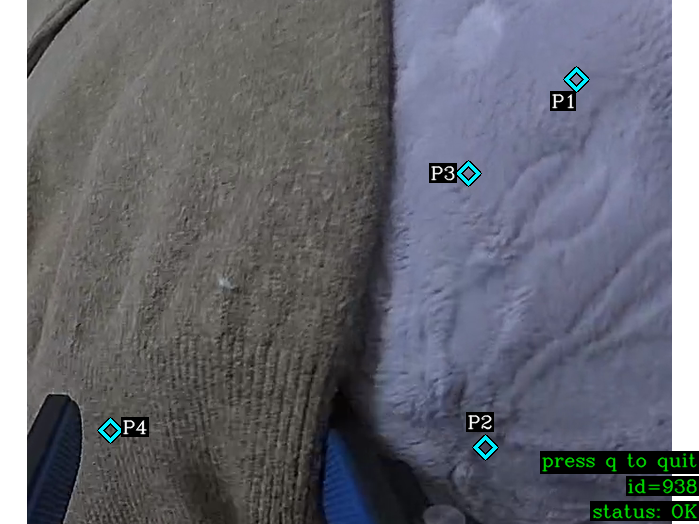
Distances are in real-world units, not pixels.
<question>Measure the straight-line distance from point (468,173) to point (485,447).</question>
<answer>approx 1.9 inches</answer>
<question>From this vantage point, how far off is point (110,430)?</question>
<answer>It's roughly 5.8 inches from the lens.</answer>
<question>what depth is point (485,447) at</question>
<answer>3.8 inches.</answer>
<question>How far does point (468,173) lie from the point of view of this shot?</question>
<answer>4.2 inches, roughly.</answer>
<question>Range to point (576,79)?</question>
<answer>Point (576,79) sits about 3.7 inches away.</answer>
